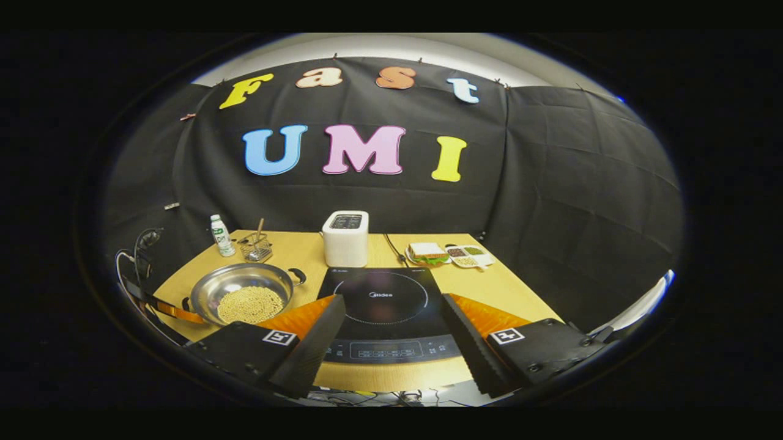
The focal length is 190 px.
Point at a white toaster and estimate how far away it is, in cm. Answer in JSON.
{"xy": [345, 238], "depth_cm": 48.3}
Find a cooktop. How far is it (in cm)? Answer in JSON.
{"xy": [382, 299], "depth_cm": 37.7}
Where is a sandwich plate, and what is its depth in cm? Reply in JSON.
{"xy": [428, 252], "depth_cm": 57.9}
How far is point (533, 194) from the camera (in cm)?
77.2
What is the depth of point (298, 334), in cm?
7.8
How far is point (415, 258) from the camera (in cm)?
57.6
